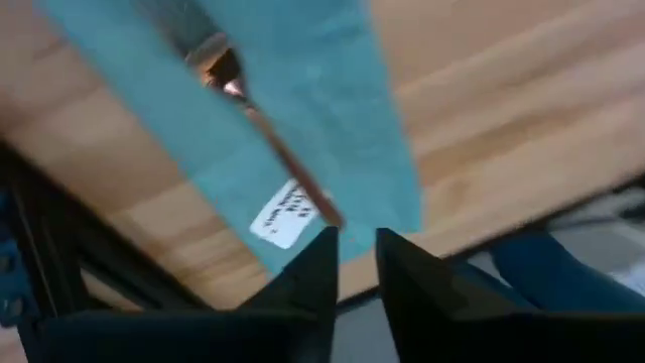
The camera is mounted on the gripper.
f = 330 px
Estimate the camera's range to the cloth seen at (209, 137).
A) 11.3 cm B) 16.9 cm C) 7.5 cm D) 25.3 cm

B

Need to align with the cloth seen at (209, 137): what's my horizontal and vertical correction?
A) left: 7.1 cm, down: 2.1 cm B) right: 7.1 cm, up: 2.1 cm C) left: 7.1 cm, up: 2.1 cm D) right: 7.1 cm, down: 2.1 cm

C

